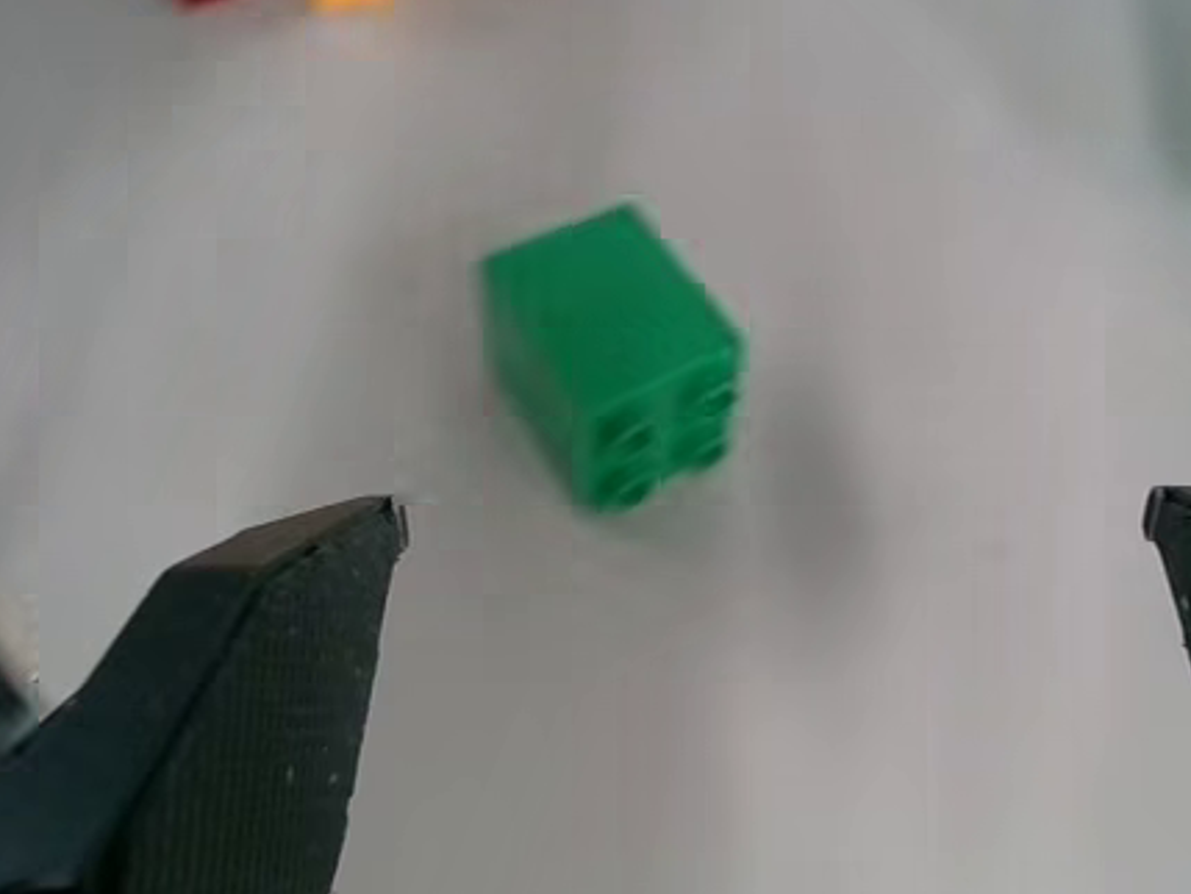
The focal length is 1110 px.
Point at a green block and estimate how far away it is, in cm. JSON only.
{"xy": [617, 356], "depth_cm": 17.6}
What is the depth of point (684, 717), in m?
0.18
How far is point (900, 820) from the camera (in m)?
0.17
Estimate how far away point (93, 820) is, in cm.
5.6
